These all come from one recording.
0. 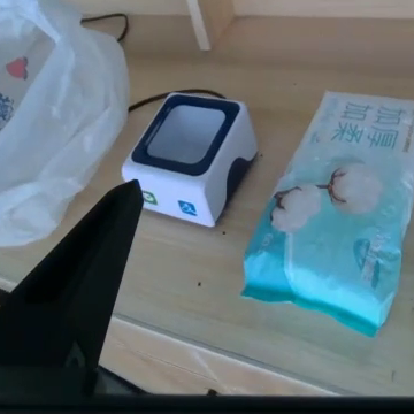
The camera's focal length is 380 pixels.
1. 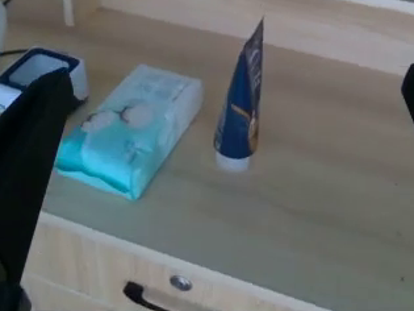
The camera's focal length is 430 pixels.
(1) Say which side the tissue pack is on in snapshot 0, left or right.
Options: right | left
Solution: right
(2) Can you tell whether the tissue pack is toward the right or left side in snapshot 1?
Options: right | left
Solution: left
